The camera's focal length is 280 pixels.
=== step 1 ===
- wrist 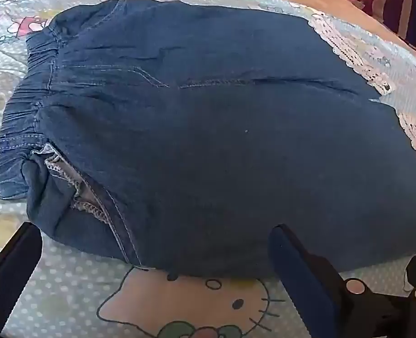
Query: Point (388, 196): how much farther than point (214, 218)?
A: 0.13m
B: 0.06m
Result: B
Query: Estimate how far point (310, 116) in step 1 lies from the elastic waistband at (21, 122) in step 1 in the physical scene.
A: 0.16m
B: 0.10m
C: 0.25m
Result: C
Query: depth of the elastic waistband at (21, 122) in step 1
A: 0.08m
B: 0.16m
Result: B
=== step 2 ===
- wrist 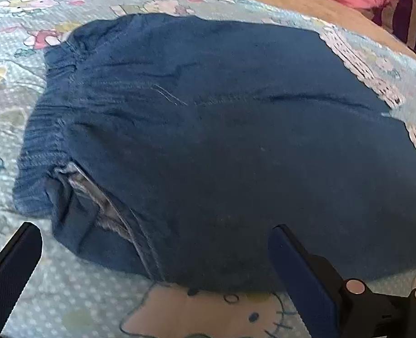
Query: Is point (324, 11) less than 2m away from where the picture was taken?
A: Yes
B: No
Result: A
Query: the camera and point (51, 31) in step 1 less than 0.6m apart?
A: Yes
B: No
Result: A
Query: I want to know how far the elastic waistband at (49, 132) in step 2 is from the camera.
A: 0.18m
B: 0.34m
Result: A
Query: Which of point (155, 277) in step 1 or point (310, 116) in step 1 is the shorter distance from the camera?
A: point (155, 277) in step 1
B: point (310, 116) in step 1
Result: A
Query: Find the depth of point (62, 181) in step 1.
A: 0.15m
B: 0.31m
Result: A
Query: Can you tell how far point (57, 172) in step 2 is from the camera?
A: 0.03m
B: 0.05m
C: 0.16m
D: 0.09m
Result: C
